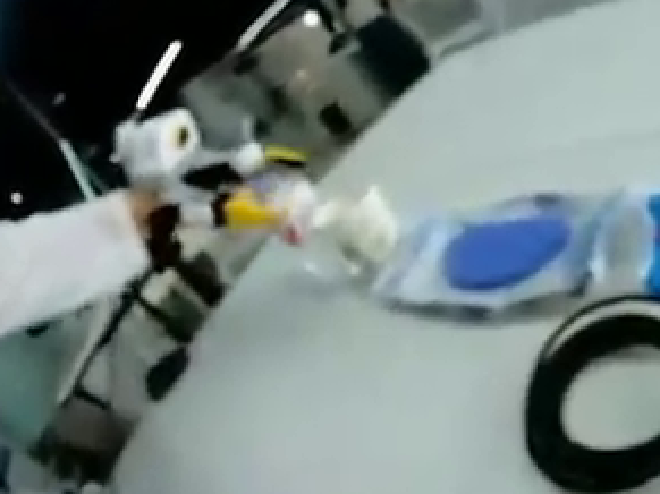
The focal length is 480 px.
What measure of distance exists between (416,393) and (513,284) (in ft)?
0.333

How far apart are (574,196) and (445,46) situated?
2.483 m

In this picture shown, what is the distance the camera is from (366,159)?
82.6 centimetres

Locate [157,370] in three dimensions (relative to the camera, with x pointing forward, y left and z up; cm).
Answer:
(72.8, 28.6, -18.2)

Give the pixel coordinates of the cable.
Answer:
(622, 395)

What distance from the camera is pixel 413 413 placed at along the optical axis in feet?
0.980

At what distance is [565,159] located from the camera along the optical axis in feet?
1.338

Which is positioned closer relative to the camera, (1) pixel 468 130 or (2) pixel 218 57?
(1) pixel 468 130

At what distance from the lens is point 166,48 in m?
4.669

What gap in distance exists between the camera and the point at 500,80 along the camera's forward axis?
2.359 ft

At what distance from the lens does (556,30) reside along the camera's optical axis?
2.561 ft

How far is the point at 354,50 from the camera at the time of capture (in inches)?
153.67

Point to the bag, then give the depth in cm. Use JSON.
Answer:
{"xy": [502, 252], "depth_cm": 34.3}

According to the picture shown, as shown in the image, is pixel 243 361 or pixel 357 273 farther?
pixel 243 361

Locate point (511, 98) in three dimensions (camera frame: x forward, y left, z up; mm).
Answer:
(620, -238, 217)

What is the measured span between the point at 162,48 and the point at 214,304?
4.630 metres

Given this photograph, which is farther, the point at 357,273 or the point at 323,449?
the point at 357,273

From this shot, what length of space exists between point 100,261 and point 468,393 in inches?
16.17

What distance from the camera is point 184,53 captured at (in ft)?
15.440

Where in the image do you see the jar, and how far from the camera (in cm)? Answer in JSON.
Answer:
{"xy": [350, 236], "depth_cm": 43.9}
